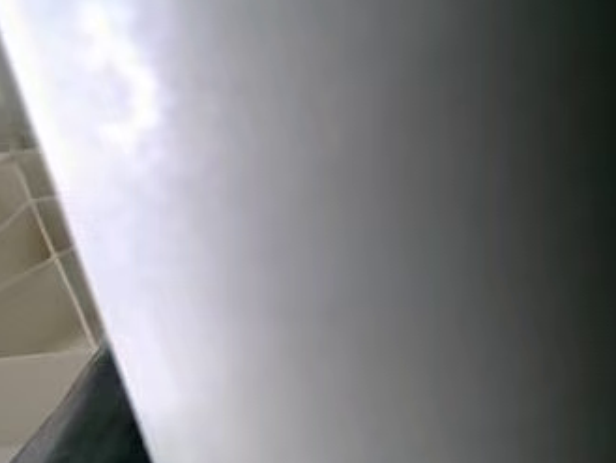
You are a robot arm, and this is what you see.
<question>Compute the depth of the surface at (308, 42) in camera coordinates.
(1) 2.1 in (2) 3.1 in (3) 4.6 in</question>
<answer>1</answer>
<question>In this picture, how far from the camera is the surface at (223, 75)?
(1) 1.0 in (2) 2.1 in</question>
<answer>2</answer>
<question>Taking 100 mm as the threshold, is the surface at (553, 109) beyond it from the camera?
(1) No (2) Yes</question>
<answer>1</answer>
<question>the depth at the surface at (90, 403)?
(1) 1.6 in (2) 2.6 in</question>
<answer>2</answer>
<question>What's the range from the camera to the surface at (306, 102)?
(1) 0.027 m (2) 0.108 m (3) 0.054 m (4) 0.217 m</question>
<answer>3</answer>
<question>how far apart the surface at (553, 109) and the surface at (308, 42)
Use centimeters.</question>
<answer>1.8 cm.</answer>
